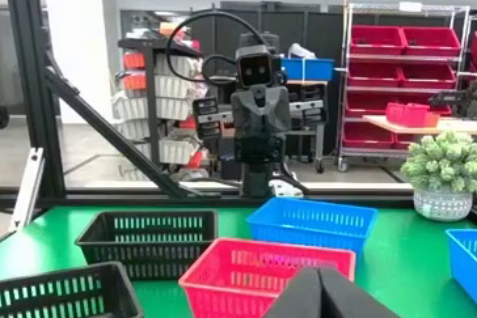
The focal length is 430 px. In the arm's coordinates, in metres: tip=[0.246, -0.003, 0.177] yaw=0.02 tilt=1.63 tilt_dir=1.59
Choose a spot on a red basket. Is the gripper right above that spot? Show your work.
Red basket: pixel (253, 266)
Where the gripper would land: below the image
Offset right in the image ≈ -0.032 m
Offset up in the image ≈ 0.327 m
Image right, in the arm's axes = (cos(yaw), sin(yaw)) = (cos(0.02), sin(0.02)) = (1.000, 0.020)
Image up, in the arm's axes = (-sin(yaw), cos(yaw)) = (-0.020, 1.000)
Move = offset right × image right + offset up × image up = -0.032 × (1.000, 0.020) + 0.327 × (-0.020, 1.000) = (-0.039, 0.326) m
Goal = tip + move = (0.246, -0.003) + (-0.039, 0.326) = (0.207, 0.323) m
Distance to move = √((-0.039)² + 0.326²) = 0.328 m
Lined up (within 0.02 m)? 0.328 ≥ 0.02, so no
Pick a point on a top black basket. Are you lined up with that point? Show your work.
Top black basket: pixel (165, 247)
Where the gripper would land: below the image
Offset right in the image ≈ -0.128 m
Offset up in the image ≈ 0.337 m
Image right, in the arm's axes = (cos(yaw), sin(yaw)) = (cos(0.02), sin(0.02)) = (1.000, 0.020)
Image up, in the arm's axes = (-sin(yaw), cos(yaw)) = (-0.020, 1.000)
Move = offset right × image right + offset up × image up = -0.128 × (1.000, 0.020) + 0.337 × (-0.020, 1.000) = (-0.135, 0.334) m
Goal = tip + move = (0.246, -0.003) + (-0.135, 0.334) = (0.111, 0.331) m
Distance to move = √((-0.135)² + 0.334²) = 0.360 m
Lined up (within 0.02 m)? 0.360 ≥ 0.02, so no
